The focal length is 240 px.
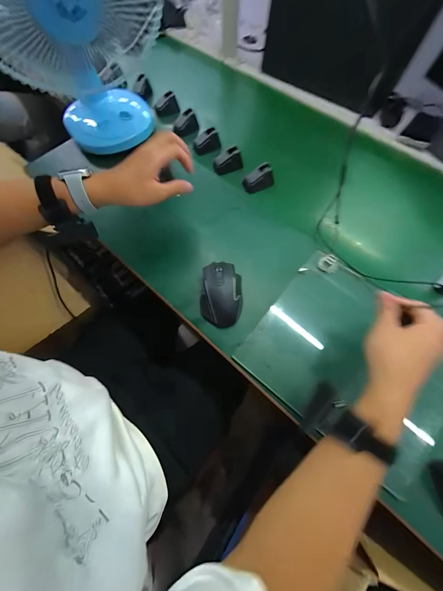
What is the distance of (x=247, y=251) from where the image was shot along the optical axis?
0.52 metres

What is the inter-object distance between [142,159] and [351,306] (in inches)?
18.14

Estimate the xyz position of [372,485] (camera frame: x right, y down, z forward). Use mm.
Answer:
(146, 183, 228)

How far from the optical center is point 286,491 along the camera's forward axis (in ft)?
0.89

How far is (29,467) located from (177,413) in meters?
0.27

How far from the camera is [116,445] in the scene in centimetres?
36.2

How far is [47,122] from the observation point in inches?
40.68

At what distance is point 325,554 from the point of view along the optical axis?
8.64 inches

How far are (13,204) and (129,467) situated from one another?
1.395 ft

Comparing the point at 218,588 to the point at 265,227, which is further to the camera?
the point at 265,227

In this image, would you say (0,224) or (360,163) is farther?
(360,163)

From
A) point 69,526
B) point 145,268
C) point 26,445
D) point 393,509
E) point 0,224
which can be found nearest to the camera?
point 69,526

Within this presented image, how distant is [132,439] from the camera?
39.6 centimetres

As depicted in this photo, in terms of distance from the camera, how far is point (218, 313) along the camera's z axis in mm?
420

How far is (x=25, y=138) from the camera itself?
103.3 centimetres

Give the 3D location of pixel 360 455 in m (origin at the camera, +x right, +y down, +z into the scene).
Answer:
(0.141, 0.162, 0.240)

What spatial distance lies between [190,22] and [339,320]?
1251 millimetres

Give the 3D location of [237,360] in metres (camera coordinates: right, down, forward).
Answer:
(0.026, 0.109, 0.397)

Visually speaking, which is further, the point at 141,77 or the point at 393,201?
the point at 393,201

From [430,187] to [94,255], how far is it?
3.672ft

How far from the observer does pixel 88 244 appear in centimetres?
90.5

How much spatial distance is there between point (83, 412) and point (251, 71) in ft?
3.36

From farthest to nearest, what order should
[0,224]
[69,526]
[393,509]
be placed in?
[0,224] > [393,509] > [69,526]
